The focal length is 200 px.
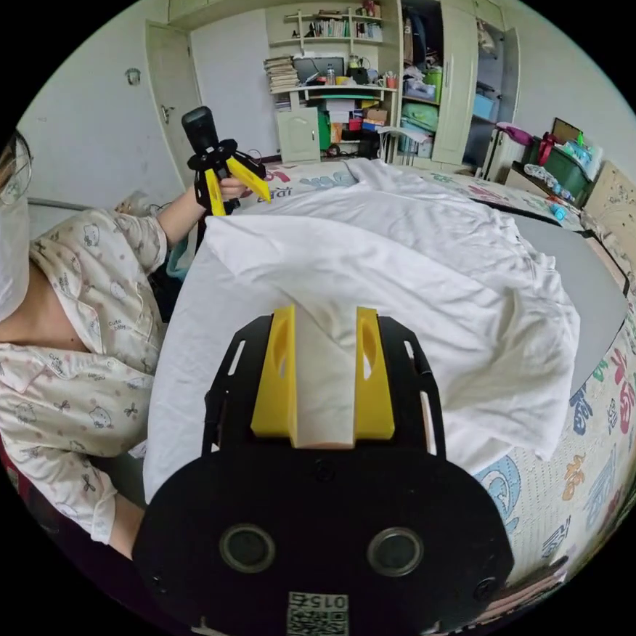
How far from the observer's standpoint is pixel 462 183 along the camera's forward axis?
0.76m

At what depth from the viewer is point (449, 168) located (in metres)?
2.43

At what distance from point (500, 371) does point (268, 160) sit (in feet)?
14.38

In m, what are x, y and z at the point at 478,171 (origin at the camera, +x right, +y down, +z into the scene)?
(2.430, -2.224, 2.014)

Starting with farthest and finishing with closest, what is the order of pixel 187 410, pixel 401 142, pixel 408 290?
pixel 401 142 → pixel 408 290 → pixel 187 410

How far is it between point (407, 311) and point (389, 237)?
0.683ft

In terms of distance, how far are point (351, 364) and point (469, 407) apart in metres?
0.18

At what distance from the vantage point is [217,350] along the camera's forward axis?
11.64 inches

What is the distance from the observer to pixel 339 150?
2834 mm

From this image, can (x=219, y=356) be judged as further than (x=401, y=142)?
No

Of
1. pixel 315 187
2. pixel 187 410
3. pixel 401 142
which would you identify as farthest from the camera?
pixel 401 142

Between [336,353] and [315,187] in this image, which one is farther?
[315,187]

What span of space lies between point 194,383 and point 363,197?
25.23 inches

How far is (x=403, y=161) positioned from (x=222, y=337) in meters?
3.68

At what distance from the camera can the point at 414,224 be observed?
46.0cm

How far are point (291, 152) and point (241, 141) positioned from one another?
1269 millimetres

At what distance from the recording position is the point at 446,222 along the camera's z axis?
466 millimetres

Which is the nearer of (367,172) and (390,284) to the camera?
(390,284)

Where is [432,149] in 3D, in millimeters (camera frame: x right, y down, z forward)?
(1837, -2724, 2299)

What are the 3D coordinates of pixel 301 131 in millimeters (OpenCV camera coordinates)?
(-269, -2679, 2208)

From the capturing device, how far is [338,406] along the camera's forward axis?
0.806 ft

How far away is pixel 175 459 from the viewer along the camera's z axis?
201 millimetres

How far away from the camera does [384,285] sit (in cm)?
34.7
